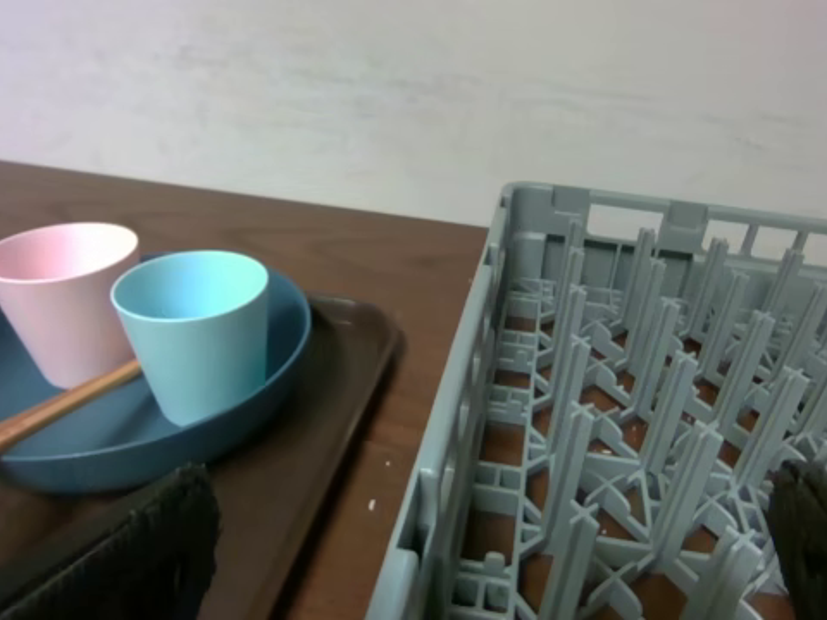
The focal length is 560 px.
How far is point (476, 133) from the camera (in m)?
0.574
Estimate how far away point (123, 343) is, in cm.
32.5
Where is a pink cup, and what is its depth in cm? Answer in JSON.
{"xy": [55, 260], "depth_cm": 33.4}
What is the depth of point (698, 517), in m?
0.282
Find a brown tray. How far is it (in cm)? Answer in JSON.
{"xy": [273, 479], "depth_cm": 30.0}
